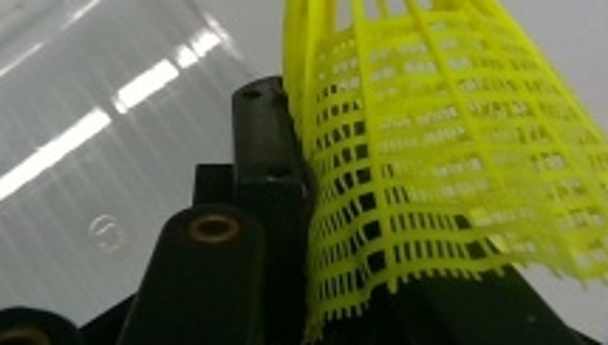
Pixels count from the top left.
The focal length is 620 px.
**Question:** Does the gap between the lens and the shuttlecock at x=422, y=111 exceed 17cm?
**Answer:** no

